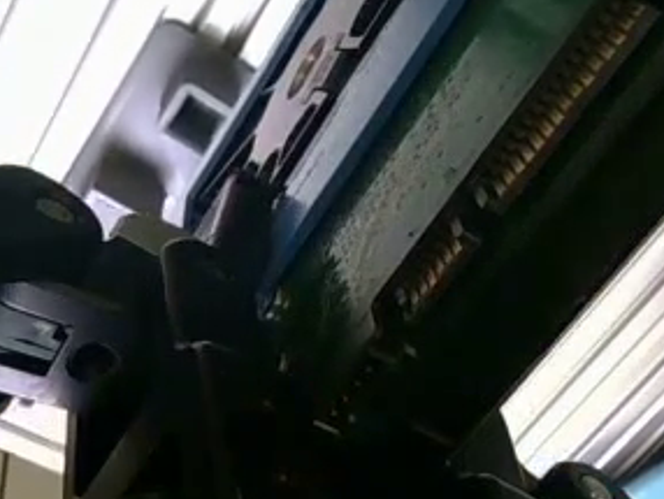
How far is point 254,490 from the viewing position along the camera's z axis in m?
0.082

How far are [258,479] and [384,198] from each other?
0.044 meters

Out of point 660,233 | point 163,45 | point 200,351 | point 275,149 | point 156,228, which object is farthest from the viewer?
point 660,233

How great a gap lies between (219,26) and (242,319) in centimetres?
35.1

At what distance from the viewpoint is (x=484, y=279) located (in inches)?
4.01

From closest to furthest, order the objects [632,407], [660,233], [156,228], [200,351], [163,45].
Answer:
[200,351]
[156,228]
[163,45]
[660,233]
[632,407]

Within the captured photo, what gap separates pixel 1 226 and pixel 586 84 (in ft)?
0.210

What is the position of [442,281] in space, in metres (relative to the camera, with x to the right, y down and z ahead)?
(0.012, 0.004, 0.103)

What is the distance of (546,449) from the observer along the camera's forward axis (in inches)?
22.85

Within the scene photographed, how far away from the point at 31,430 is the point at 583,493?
48.8cm

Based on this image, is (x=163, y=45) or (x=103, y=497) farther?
(x=163, y=45)

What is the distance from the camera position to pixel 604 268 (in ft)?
0.333

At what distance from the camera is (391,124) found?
0.123m

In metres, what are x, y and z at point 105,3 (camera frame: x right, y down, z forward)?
(-0.107, -0.116, 0.434)

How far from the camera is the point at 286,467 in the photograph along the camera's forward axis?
88 mm

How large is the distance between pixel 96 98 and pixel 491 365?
38.5 centimetres

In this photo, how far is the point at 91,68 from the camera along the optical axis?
0.449m

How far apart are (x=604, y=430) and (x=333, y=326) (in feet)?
1.650

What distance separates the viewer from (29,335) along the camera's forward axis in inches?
4.10

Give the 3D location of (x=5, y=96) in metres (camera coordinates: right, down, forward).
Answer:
(-0.163, -0.076, 0.452)

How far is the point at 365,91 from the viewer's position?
0.133 m

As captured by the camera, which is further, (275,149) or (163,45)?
(163,45)

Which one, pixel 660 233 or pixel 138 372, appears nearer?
pixel 138 372
